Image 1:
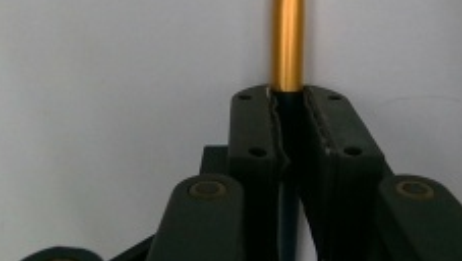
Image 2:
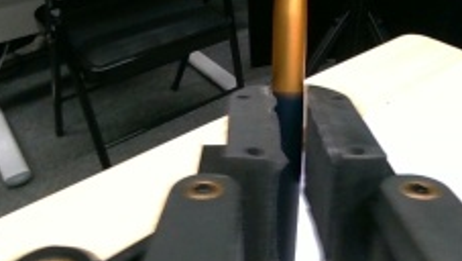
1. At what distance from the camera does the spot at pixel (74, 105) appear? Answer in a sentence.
From the viewpoint of this photo, the spot at pixel (74, 105) is 1584 mm away.
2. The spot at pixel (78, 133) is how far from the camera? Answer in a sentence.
The estimated depth of the spot at pixel (78, 133) from the camera is 1457 mm.
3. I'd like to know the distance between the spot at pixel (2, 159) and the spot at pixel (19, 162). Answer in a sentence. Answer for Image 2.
The actual distance between the spot at pixel (2, 159) and the spot at pixel (19, 162) is close to 51 mm.
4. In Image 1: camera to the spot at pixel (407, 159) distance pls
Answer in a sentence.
The scene depth at the spot at pixel (407, 159) is 103 mm.
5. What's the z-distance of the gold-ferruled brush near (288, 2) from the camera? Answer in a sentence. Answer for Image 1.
From the lens, the gold-ferruled brush near (288, 2) is about 97 mm away.
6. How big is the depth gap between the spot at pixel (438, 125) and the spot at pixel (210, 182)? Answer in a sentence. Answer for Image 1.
Along the optical axis, the spot at pixel (438, 125) is offset behind the spot at pixel (210, 182) by 31 mm.
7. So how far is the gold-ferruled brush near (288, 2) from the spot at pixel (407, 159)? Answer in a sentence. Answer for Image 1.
The gold-ferruled brush near (288, 2) and the spot at pixel (407, 159) are 47 mm apart.
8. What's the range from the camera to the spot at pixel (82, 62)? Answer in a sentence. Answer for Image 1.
As far as I can tell, the spot at pixel (82, 62) is 109 mm from the camera.
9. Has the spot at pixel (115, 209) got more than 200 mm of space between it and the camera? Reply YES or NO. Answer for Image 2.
YES
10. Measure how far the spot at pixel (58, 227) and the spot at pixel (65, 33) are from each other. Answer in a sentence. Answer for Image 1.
Between the spot at pixel (58, 227) and the spot at pixel (65, 33), the distance is 52 mm.
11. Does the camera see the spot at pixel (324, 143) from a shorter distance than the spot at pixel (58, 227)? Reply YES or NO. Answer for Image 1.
YES
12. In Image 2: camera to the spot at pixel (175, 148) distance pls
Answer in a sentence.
The range from the camera to the spot at pixel (175, 148) is 380 mm.
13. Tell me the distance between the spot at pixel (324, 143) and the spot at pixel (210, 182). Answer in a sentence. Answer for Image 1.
Measured in 3D, the distance from the spot at pixel (324, 143) to the spot at pixel (210, 182) is 21 mm.
